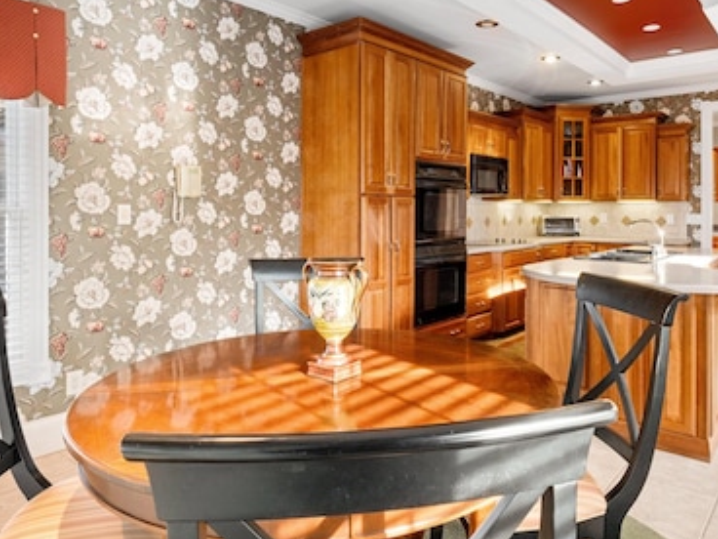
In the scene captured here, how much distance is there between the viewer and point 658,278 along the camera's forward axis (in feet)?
9.27

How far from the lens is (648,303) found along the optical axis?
1505 millimetres

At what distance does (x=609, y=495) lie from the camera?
1.52m

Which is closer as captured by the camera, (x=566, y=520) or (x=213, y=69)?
(x=566, y=520)

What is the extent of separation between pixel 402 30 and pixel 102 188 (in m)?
2.37

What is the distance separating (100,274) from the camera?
10.1 feet

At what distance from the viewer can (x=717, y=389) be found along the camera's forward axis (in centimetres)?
278

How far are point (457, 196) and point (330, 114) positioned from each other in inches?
52.1

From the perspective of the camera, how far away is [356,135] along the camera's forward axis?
3638mm

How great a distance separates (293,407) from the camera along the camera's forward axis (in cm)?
134

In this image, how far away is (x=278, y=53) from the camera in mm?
3760

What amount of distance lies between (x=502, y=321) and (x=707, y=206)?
2728 mm

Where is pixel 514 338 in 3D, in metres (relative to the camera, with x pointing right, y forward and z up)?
(1.46, 5.24, -0.63)

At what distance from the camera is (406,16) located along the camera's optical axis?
12.3ft

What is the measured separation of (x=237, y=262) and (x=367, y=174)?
1.00 meters

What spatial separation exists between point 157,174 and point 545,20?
265 centimetres

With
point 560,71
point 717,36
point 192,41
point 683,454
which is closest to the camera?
point 683,454

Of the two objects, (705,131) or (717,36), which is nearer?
(717,36)

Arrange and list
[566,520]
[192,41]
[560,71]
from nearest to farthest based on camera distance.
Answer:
[566,520]
[192,41]
[560,71]

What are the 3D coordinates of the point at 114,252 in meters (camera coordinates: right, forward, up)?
(-1.28, 3.11, 0.10)

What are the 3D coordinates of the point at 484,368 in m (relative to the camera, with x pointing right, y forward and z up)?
(0.36, 1.59, -0.27)

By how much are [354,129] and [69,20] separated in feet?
5.45

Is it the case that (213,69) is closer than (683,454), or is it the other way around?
(683,454)
